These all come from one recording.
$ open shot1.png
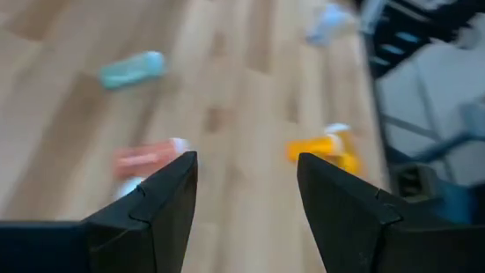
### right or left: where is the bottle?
left

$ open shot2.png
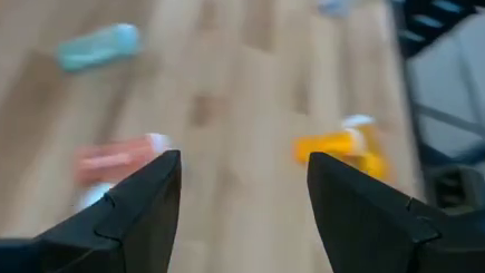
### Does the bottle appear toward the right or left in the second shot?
left

